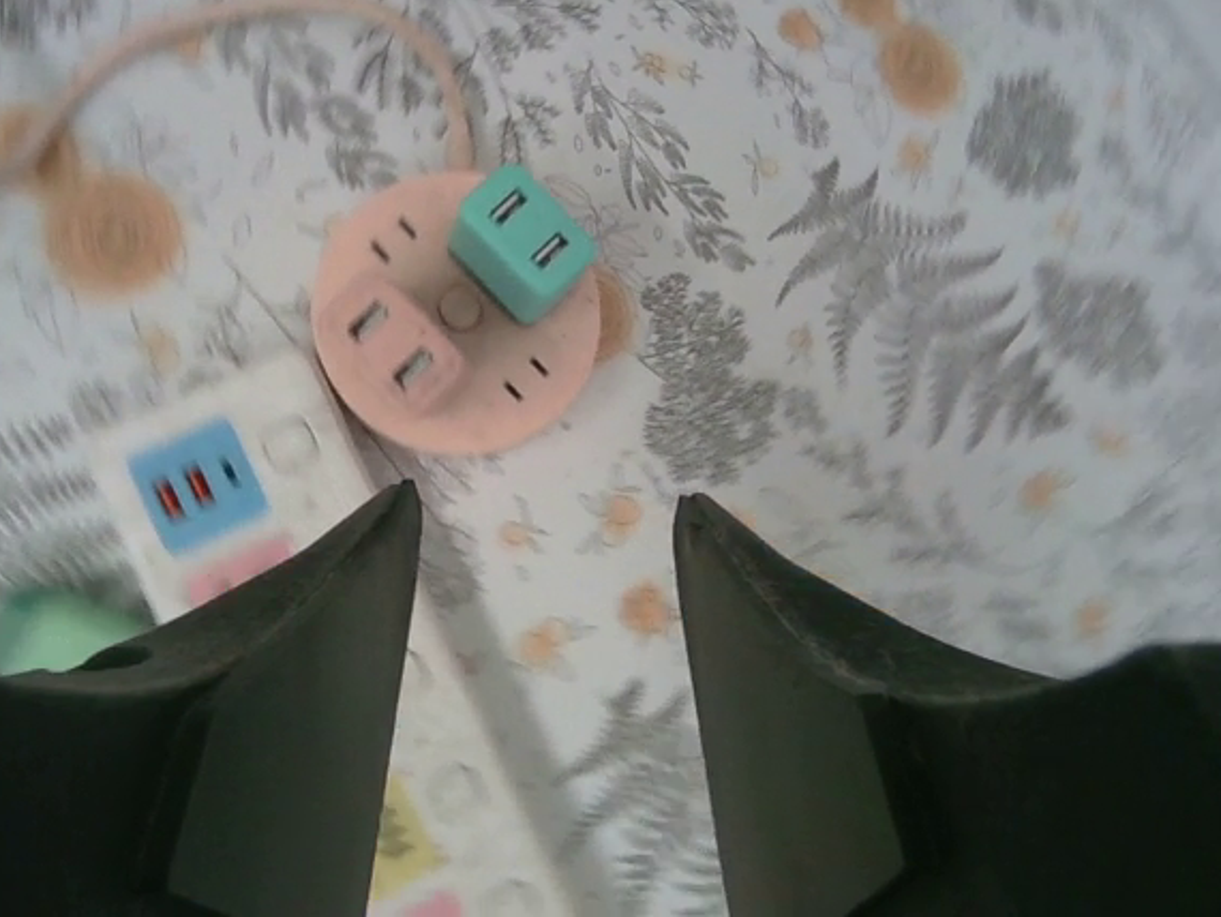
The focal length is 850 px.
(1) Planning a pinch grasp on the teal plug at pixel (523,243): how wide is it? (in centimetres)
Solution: The teal plug at pixel (523,243) is approximately 4.1 cm in width.
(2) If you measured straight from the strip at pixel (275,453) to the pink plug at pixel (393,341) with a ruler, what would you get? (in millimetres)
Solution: The 3D distance between the strip at pixel (275,453) and the pink plug at pixel (393,341) comes to 68 mm.
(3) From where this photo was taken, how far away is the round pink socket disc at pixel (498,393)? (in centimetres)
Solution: Relative to the camera, the round pink socket disc at pixel (498,393) sits at a depth of 29.2 cm.
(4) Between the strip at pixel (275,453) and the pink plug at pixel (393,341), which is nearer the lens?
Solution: Between the pink plug at pixel (393,341) and the strip at pixel (275,453), the one closer to the camera is the pink plug.
